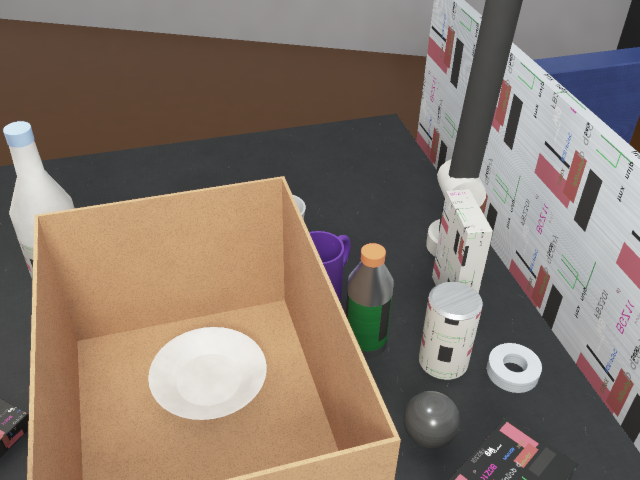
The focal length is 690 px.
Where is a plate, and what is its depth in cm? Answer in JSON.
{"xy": [207, 373], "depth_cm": 90.1}
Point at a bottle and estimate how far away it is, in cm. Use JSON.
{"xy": [370, 300], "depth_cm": 86.3}
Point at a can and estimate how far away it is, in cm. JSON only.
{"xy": [449, 330], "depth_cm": 84.5}
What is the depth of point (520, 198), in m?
1.120
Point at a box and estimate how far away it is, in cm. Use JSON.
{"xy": [462, 241], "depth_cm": 90.8}
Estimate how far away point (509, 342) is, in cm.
96.1
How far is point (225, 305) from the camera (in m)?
0.984
